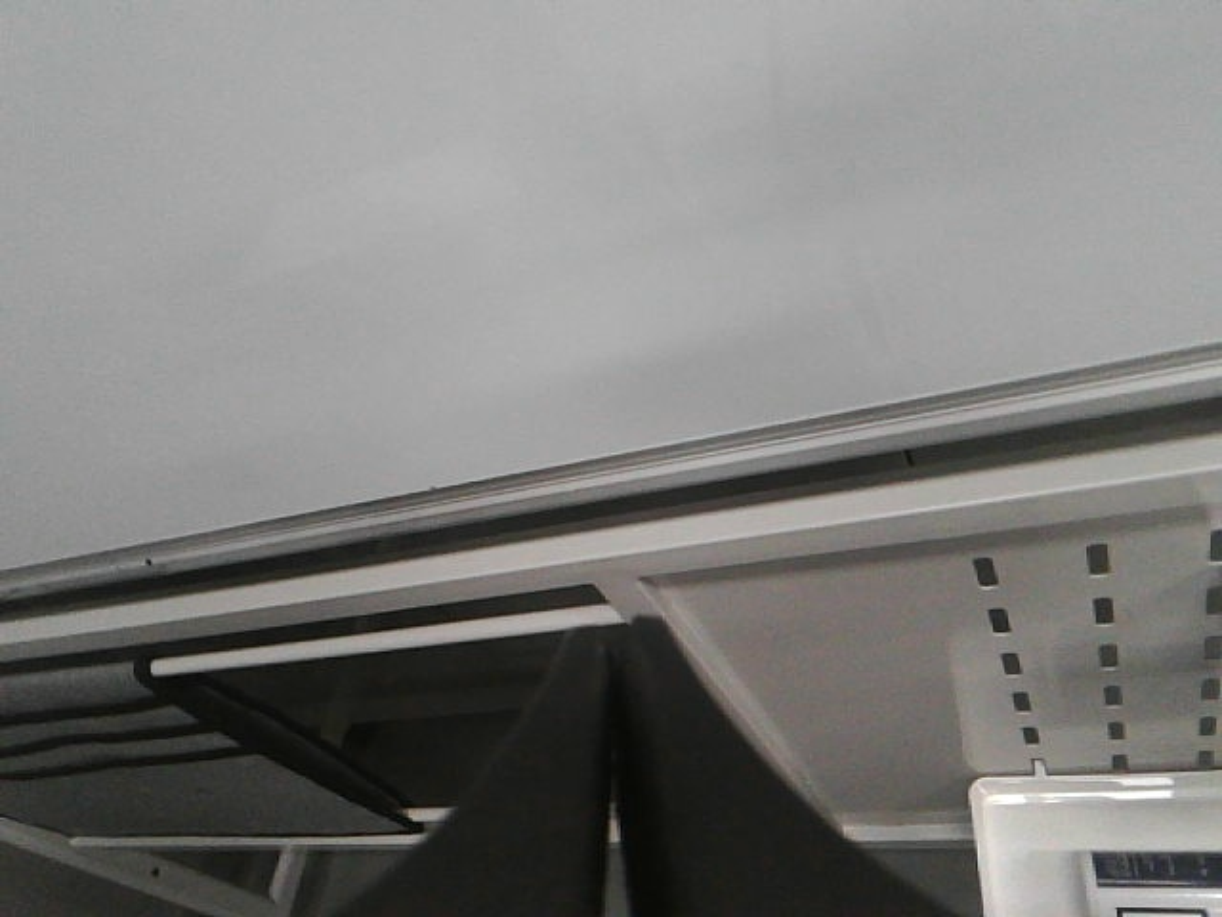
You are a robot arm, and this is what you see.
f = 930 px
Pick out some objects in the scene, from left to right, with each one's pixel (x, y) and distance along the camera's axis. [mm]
1. white electronic device: [1114, 845], 476 mm
2. gray perforated metal panel: [1154, 537], 343 mm

